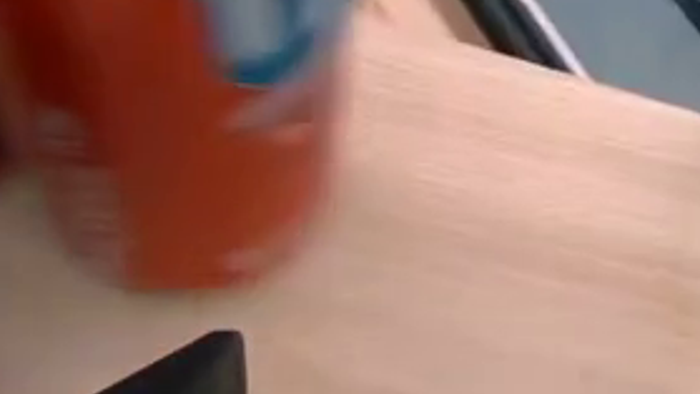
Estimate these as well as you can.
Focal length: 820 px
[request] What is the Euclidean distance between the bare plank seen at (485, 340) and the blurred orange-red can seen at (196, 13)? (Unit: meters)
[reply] 0.102
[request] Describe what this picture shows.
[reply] A blurry orange-red can with a blue and white patch stands or hovers over a pale wooden surface, with a dark pointed tip at the bottom edge and dark and grey shapes at the top right.
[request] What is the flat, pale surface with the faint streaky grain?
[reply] It looks like a light wooden board or tabletop.
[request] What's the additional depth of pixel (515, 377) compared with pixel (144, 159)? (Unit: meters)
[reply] 0.038
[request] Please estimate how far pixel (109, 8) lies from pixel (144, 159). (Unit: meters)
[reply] 0.032
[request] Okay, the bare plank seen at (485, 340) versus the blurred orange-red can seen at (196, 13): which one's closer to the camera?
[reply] blurred orange-red can
